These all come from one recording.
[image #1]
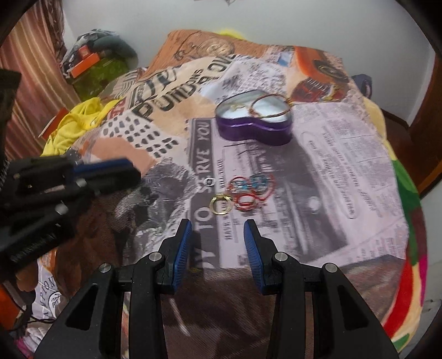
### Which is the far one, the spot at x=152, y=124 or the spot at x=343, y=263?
spot at x=152, y=124

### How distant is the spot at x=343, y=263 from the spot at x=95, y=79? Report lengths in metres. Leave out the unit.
1.751

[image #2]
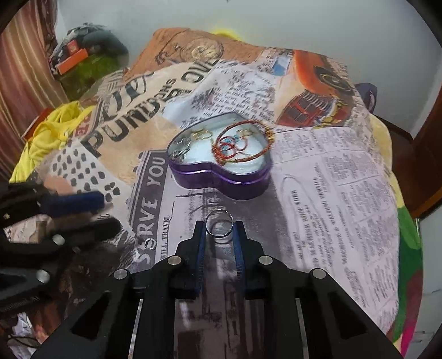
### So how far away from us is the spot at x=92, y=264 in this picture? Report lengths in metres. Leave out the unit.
0.102

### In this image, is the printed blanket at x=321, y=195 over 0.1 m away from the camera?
Yes

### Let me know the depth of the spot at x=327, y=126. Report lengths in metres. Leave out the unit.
0.221

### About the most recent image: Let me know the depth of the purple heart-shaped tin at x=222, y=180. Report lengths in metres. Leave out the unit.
0.154

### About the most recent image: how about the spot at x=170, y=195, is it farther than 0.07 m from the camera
Yes

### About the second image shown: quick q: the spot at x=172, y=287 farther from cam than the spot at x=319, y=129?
No

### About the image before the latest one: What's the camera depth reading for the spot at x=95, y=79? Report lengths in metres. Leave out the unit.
1.000

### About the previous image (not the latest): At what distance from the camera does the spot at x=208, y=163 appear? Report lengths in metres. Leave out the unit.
0.192

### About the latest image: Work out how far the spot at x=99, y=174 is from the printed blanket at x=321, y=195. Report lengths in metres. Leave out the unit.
0.234

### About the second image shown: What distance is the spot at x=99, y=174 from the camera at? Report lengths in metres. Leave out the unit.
0.158

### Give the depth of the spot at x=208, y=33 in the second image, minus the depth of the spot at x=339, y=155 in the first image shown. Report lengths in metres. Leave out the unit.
0.352

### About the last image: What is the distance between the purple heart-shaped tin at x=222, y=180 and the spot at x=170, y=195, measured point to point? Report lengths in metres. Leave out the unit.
0.055

